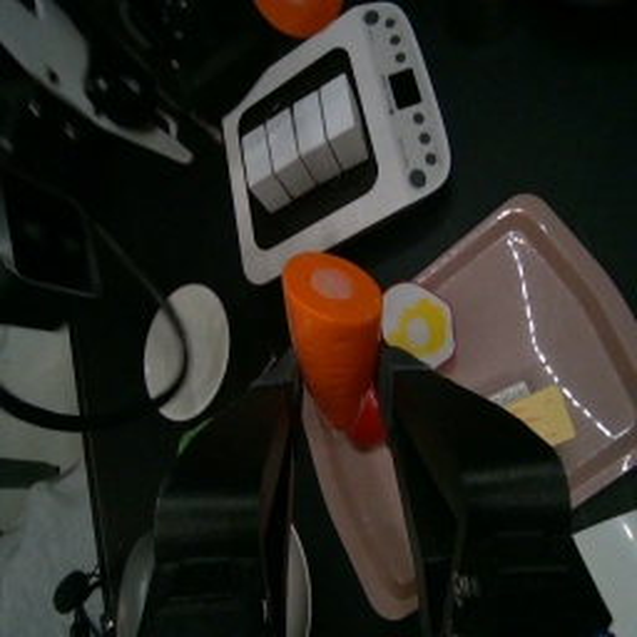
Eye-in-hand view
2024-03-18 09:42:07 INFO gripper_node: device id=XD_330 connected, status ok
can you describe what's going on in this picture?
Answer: a dark gripper is holding an orange toy carrot above a black tabletop. around it are a pink tray with a few things on it, a white appliance with buttons and white blocks in its opening, and some pale dishes. a black cable loops in on the left.
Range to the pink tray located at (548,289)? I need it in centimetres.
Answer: 26.7
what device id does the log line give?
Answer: XD_330
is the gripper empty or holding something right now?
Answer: holding something
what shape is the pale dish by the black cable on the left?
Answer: it looks oval from this angle.
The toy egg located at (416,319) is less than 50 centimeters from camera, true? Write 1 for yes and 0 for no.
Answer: 1
